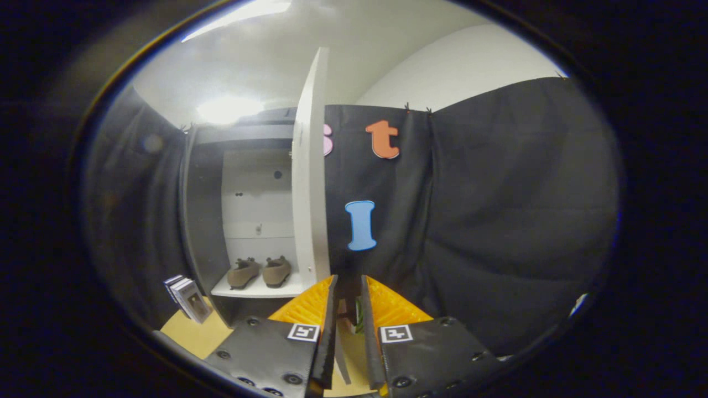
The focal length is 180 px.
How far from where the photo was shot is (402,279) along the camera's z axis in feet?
3.343

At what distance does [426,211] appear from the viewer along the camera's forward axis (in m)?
1.011

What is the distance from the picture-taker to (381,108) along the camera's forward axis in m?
0.966

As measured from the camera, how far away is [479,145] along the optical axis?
0.697m

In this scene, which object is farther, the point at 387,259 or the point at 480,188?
the point at 387,259

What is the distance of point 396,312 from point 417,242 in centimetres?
99.7

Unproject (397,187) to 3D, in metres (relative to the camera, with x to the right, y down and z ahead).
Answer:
(0.215, -0.117, 0.980)

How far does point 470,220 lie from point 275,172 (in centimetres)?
94.7

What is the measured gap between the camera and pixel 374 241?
986mm

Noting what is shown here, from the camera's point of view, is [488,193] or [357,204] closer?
[488,193]

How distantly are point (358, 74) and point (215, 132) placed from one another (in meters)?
1.983

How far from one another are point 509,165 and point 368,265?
941 mm

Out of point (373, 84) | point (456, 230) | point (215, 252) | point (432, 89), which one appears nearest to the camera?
point (215, 252)

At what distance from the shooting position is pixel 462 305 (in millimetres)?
700

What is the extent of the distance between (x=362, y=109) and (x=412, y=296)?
140.8 cm

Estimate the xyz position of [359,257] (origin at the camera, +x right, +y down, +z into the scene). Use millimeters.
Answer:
(5, 337, 992)

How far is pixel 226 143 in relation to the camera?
1.549ft

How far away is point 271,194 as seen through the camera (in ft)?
2.410

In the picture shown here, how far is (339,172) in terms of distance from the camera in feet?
3.140

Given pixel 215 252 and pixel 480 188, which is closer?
pixel 215 252

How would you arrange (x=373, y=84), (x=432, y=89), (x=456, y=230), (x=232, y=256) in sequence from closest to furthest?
1. (x=232, y=256)
2. (x=456, y=230)
3. (x=432, y=89)
4. (x=373, y=84)

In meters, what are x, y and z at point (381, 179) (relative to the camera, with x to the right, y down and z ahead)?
(0.125, -0.168, 0.973)

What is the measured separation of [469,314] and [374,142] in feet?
3.928
